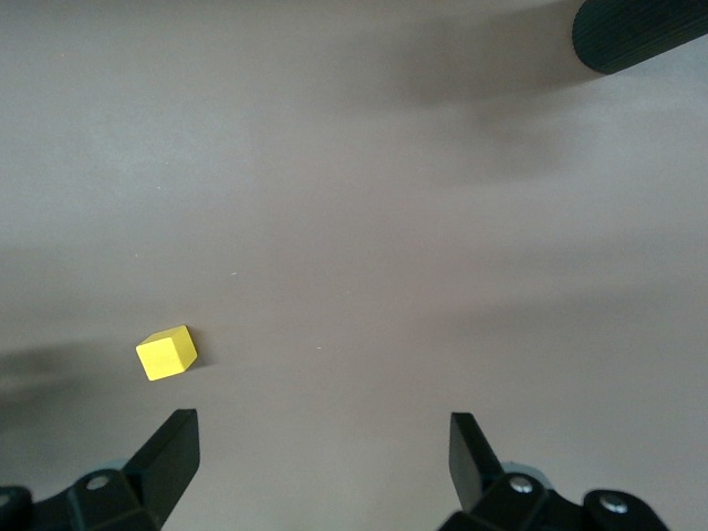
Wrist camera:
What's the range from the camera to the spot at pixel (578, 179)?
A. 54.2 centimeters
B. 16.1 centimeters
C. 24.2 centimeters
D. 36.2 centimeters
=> A.
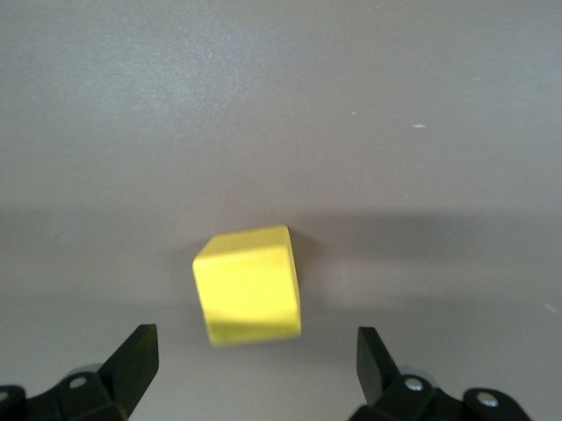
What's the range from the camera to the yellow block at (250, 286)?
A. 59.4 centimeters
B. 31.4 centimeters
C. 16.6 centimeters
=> C.
